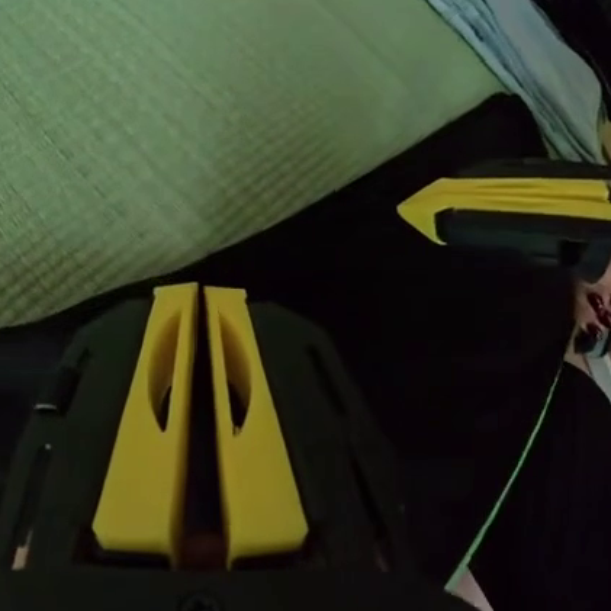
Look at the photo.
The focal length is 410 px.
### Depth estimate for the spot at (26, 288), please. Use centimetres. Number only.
17

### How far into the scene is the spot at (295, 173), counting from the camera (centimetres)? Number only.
27

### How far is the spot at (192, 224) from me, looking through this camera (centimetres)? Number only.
22

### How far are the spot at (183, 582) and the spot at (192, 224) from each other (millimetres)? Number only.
201

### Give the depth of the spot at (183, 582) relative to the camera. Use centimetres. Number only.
5

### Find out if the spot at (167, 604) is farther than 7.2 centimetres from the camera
Nope.

